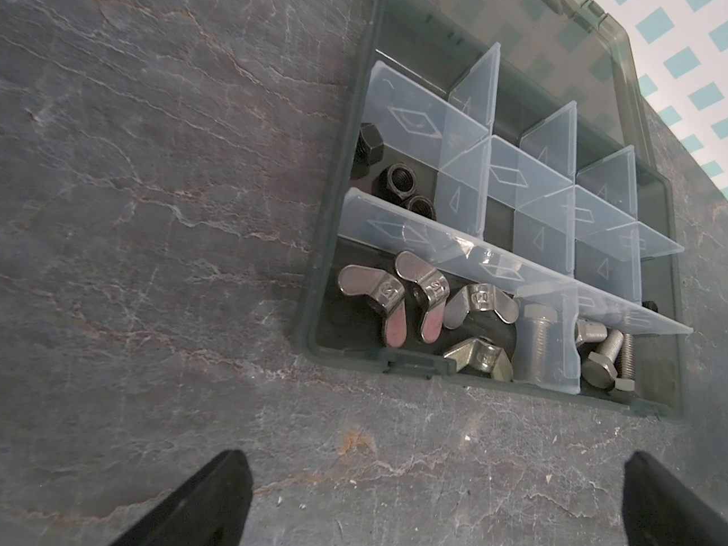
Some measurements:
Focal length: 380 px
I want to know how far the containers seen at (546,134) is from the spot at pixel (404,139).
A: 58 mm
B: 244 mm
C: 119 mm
C
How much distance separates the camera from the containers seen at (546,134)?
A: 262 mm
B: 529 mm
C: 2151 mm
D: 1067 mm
A
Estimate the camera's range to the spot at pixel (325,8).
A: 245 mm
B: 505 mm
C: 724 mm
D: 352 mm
A
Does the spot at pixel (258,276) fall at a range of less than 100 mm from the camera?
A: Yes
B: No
B
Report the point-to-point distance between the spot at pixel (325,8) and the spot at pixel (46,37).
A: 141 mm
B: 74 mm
A
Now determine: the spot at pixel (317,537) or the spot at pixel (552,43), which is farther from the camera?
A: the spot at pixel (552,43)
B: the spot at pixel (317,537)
A
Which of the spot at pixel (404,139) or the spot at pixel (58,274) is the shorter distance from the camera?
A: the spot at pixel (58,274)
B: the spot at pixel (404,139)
A
